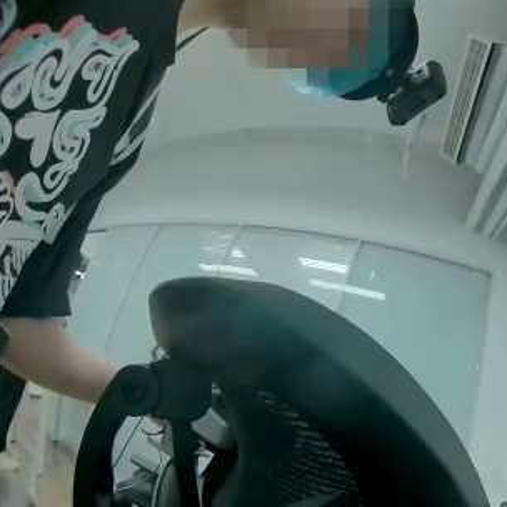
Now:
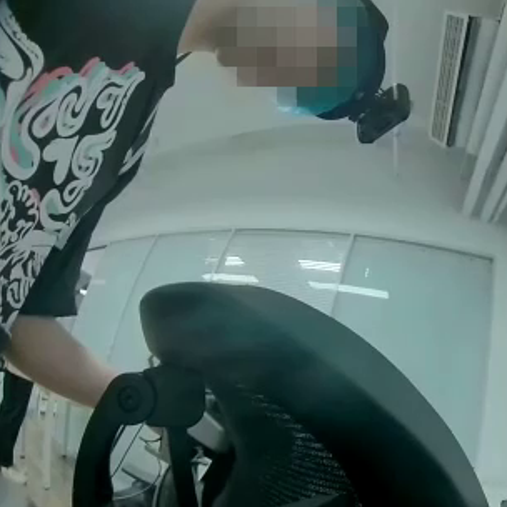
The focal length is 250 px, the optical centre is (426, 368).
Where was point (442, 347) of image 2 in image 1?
[440, 355]
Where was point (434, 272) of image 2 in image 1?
[435, 283]
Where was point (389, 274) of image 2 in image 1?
[392, 279]
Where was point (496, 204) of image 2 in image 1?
[498, 221]
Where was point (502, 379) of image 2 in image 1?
[494, 387]
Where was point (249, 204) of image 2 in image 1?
[256, 200]
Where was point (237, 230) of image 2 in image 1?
[244, 226]
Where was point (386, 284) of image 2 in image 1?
[388, 288]
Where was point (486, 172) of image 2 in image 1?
[492, 192]
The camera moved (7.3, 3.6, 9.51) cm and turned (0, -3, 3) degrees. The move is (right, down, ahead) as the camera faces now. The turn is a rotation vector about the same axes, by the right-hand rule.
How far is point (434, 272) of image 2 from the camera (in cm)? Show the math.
Same point in image 1: (435, 283)
Lens distortion: small
With the camera's turn undone = (435, 283) rotated by (0, 3, -3) degrees = (444, 282)
Parallax in x = 444 − 434 = 10 px
Pixels from centre = 444 − 426 = 18 px
Depth = (focal length × move right − pixels from centre × move ahead) ÷ parallax = (250 × 7.3 − 18 × 9.51) ÷ 10 = (1825 − 171.18) ÷ 10 = 1653.82 ÷ 10 = 165.4 cm
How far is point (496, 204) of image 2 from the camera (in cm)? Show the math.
Same point in image 1: (498, 221)
Lens distortion: too large to triangulate
Depth ≈ 154.5 cm
